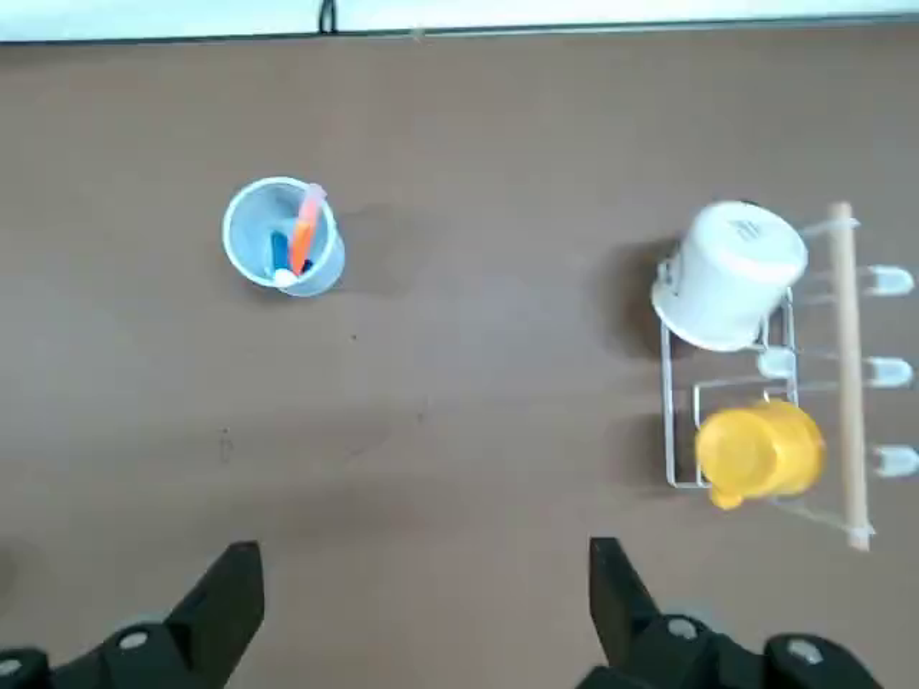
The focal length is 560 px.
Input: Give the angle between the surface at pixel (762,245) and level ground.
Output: 33 degrees
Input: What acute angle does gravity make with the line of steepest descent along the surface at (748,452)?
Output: 39 degrees
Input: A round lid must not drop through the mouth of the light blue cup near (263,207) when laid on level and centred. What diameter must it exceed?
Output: 8.0 centimeters
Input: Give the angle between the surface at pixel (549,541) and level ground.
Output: 0 degrees
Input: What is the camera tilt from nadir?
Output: 3 degrees
